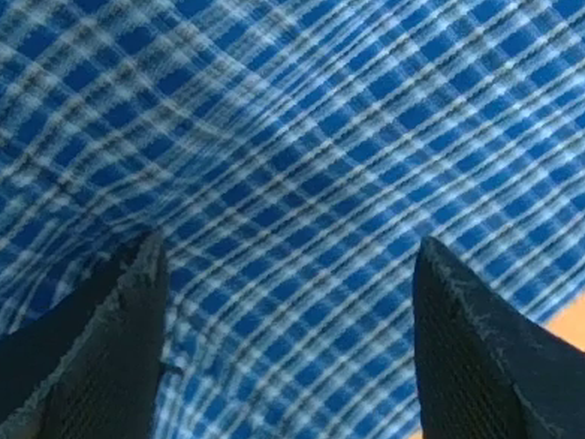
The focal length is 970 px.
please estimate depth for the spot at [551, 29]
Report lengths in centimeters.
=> 14.8
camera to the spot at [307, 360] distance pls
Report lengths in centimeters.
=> 17.5
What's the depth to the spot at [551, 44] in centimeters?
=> 15.0
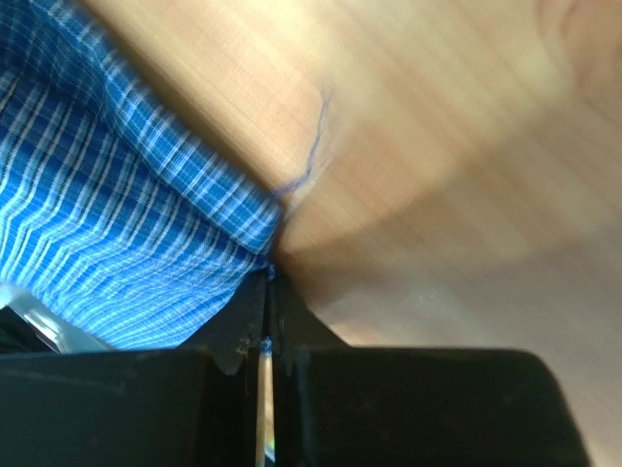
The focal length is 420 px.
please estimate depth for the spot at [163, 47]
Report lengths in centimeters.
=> 10.1
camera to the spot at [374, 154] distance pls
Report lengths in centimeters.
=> 9.1
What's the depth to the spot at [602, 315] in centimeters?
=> 9.0
